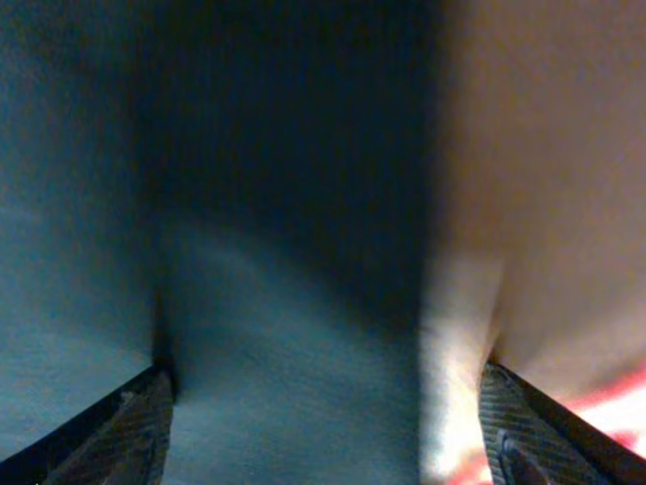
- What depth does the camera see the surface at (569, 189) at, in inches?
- 2.9 in
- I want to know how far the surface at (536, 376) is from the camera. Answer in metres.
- 0.093 m
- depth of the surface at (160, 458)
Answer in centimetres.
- 8.9 cm
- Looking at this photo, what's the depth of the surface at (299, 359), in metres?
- 0.094 m
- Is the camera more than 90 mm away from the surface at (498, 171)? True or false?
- false
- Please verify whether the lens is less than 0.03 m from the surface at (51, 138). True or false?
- false
